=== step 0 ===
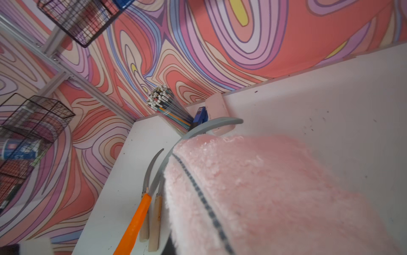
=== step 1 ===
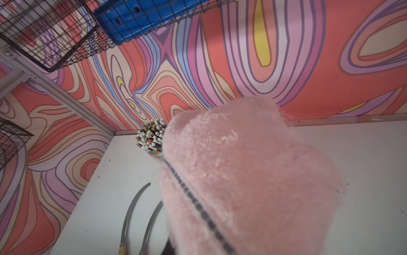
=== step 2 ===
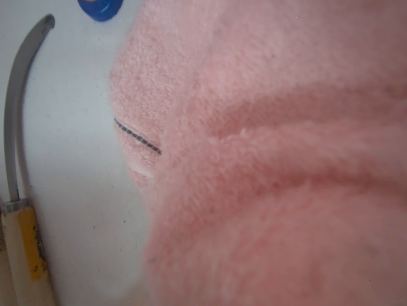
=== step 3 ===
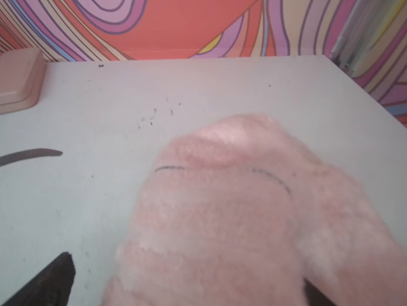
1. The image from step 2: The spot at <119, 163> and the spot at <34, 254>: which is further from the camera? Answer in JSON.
{"estimate": "spot at <34, 254>"}
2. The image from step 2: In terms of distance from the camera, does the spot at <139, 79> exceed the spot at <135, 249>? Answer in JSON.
{"estimate": false}
